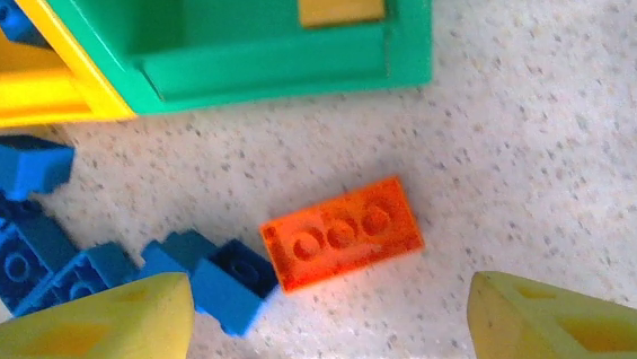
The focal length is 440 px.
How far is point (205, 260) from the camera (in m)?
0.18
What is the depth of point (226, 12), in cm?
20.3
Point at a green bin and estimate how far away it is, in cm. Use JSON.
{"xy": [265, 70], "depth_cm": 16.2}
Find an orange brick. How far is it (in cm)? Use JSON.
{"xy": [342, 231], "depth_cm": 18.8}
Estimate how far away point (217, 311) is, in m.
0.18
